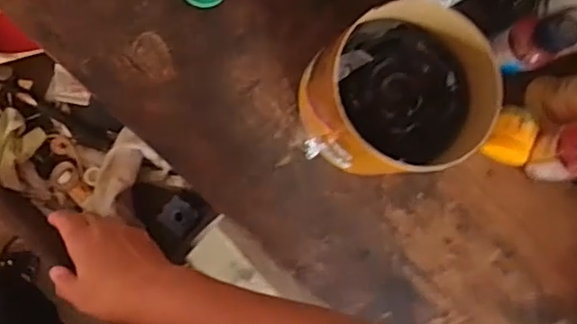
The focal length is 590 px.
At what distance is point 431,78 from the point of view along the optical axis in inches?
21.56

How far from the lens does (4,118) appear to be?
0.594 metres

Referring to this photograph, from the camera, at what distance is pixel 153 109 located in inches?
21.54

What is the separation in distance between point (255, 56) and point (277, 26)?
1.51 inches

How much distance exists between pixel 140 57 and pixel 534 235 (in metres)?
0.421

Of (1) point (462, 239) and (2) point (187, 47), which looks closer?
(2) point (187, 47)

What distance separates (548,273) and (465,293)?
0.291 ft

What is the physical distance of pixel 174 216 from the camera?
629mm

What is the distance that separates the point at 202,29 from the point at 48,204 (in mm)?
259

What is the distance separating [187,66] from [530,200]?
35.8 centimetres

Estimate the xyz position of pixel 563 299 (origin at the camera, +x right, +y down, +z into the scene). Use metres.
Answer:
(0.255, 0.127, 0.634)

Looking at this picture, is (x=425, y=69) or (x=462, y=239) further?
(x=462, y=239)

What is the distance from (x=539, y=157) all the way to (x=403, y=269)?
0.159m

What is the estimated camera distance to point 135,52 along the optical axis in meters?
0.546

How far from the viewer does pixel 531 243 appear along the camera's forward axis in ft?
2.096

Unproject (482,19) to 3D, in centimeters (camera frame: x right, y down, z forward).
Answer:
(19.7, -15.1, 64.8)

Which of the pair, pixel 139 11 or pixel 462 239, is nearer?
pixel 139 11

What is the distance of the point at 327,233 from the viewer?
0.582m

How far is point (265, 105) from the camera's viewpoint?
572 mm

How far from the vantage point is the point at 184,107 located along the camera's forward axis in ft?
1.809

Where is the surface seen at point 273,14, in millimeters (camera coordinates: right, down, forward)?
(-16, -145, 578)
